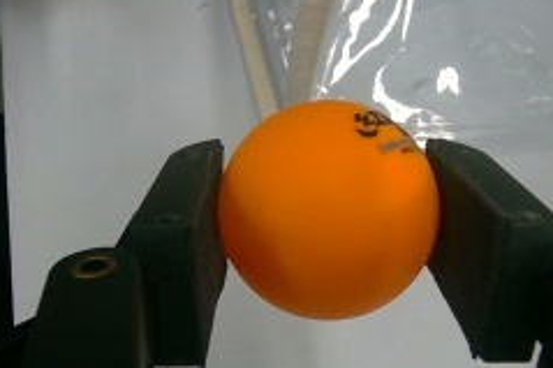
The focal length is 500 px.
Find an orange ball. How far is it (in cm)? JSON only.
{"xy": [329, 211], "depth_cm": 8.9}
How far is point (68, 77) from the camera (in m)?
0.30
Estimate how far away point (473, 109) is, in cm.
27.4
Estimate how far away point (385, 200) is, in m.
0.09
